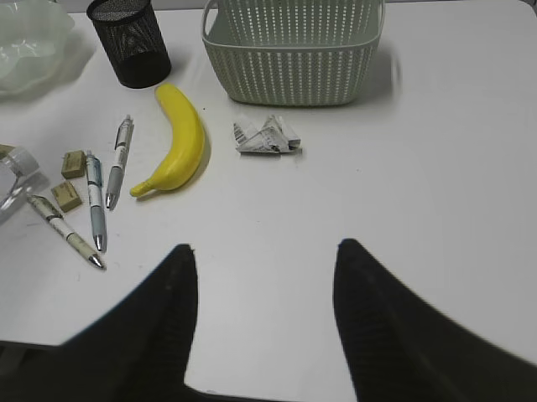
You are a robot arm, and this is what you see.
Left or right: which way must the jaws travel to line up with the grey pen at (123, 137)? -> For the grey pen at (123, 137), it's left.
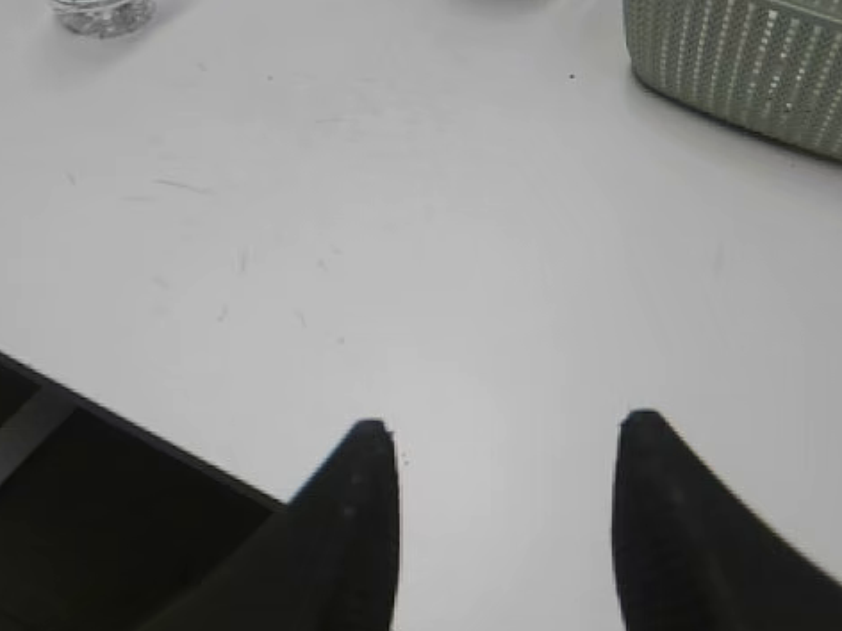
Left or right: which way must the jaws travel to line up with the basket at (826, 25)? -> For the basket at (826, 25), it's right.
